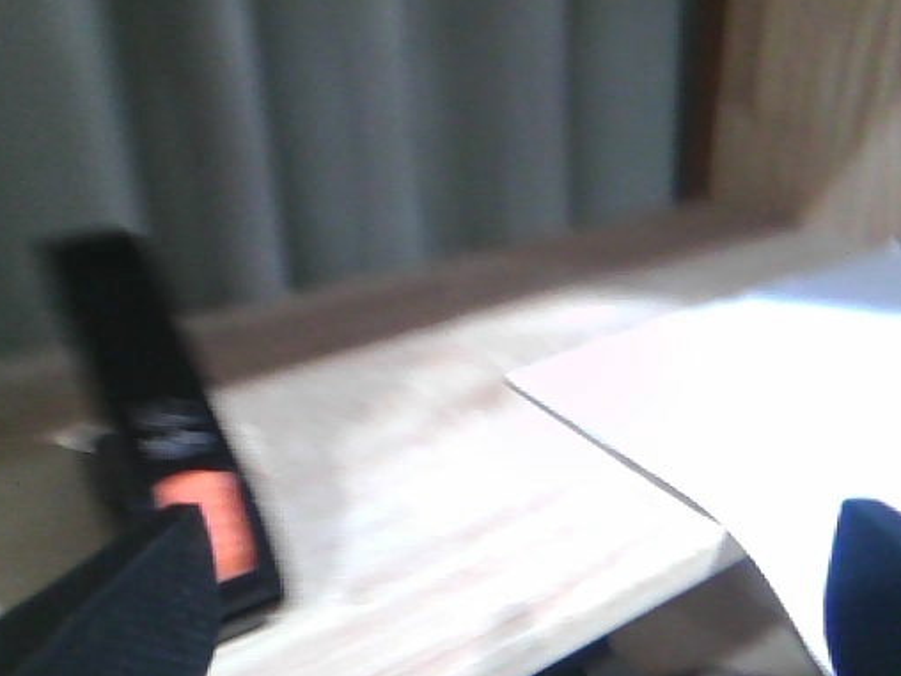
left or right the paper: Right.
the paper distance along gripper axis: 25.2 cm.
